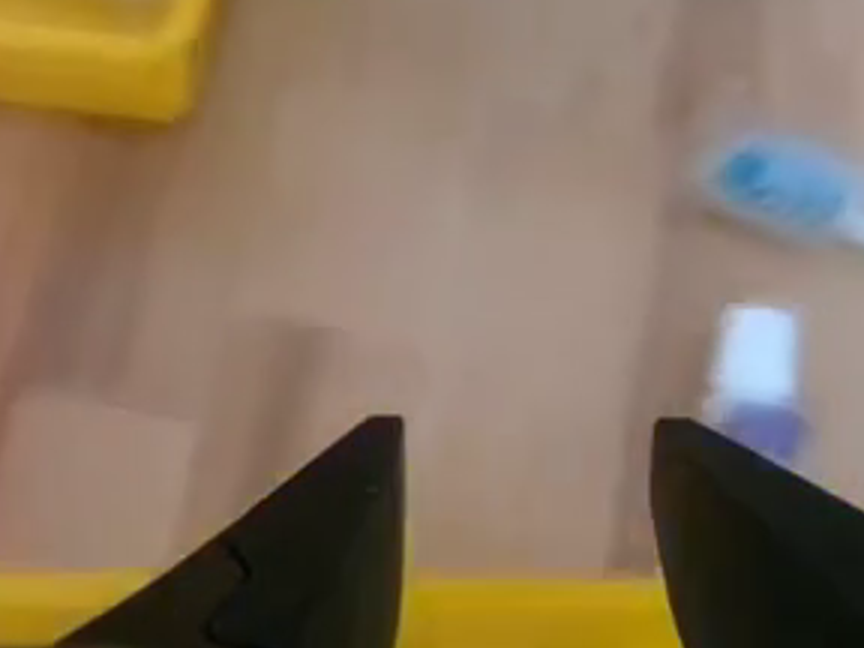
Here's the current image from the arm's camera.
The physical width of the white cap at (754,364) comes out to 1.6cm.
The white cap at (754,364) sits 19.9cm from the camera.
